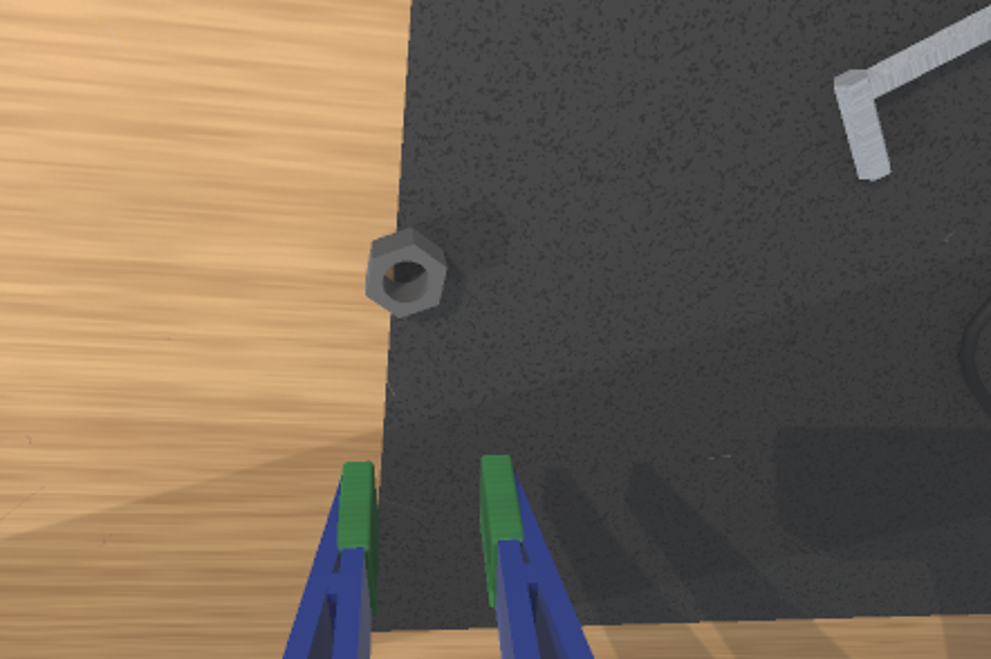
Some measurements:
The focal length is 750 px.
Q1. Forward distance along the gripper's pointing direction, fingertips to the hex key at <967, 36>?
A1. 8.5 cm.

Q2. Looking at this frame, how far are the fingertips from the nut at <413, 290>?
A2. Distance is 7.9 cm.

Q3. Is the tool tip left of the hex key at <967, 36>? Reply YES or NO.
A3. YES.

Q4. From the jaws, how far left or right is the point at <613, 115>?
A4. Approximately 4.9 cm to the right.

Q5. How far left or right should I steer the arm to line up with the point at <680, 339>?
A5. Should be 7.7 cm to the right.

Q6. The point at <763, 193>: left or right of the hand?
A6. Pretty sure it's right.

